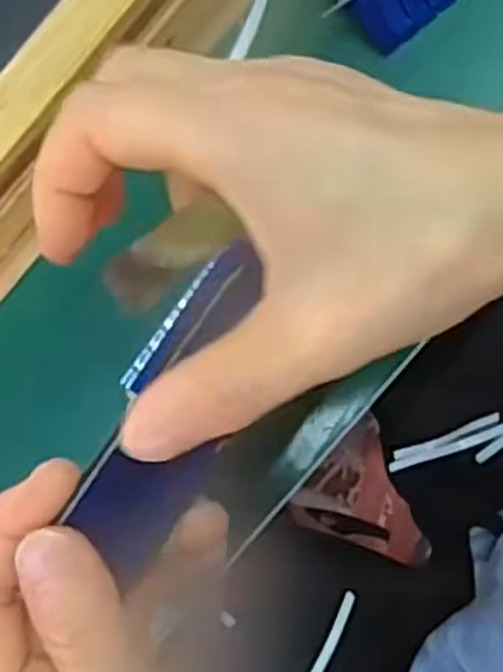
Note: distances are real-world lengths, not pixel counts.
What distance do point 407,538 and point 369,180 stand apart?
0.359 metres

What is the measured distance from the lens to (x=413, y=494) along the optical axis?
504 mm

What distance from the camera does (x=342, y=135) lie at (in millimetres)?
185

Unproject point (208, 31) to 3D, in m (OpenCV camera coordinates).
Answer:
(-0.015, -0.111, 0.312)

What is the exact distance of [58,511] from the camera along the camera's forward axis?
0.208m

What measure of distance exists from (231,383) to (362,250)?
0.136 ft

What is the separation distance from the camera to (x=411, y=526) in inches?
19.72

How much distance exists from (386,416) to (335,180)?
1.173 feet

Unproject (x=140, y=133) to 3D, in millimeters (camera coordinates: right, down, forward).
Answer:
(-24, -45, 191)

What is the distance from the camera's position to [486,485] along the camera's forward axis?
481 millimetres

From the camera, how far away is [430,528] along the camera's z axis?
1.628ft

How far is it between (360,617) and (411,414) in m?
0.124

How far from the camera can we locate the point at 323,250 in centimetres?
18.5

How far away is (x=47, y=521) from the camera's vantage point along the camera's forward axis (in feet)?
0.679

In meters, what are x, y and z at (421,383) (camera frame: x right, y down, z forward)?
(0.106, 0.030, 0.524)

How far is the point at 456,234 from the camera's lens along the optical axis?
0.594 feet
